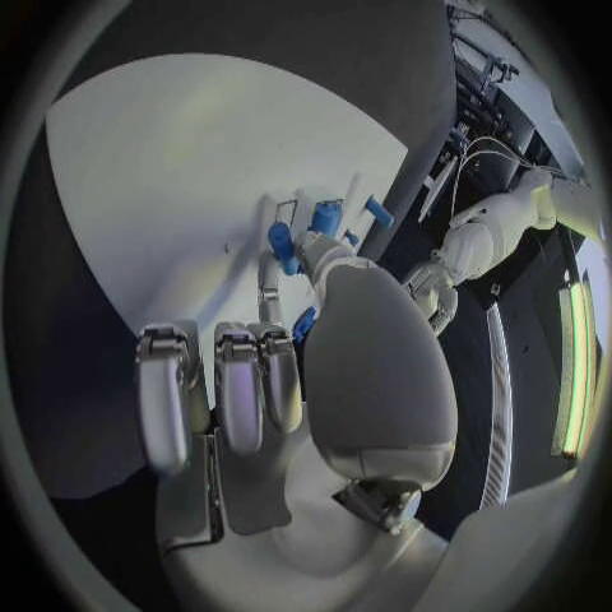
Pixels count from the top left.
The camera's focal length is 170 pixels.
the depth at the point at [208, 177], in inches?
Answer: approximately 2.9 in
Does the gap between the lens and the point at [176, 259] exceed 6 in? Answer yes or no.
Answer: no
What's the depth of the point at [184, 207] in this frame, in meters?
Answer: approximately 0.073 m
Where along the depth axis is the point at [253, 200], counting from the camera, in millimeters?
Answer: approximately 105 mm
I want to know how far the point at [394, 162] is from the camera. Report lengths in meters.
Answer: approximately 0.211 m
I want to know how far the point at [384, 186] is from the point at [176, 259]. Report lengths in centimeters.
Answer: approximately 29.7 cm
